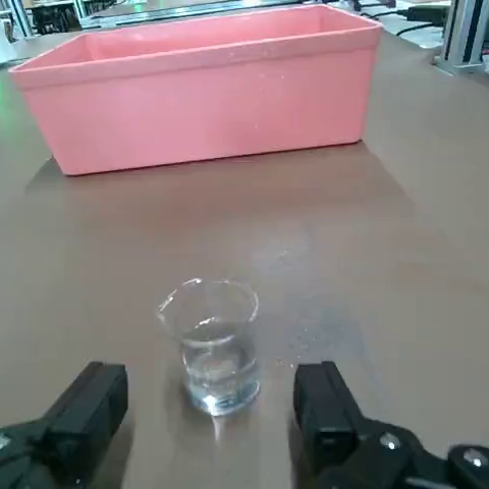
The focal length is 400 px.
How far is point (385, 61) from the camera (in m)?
0.658
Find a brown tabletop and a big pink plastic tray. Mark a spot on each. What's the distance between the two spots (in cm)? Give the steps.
Brown tabletop: at (459, 266), depth ≈ 22.9 cm
Big pink plastic tray: at (204, 87), depth ≈ 34.1 cm
Offset in the image plane ≈ 21.9 cm
Depth offset = 34.1 − 22.9 = 11.2 cm
Distance = √(offset in the image plane² + depth offset²) = √(21.9² + 11.2²) = 24.6 cm
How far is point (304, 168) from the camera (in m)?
0.355
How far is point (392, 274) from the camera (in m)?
0.230
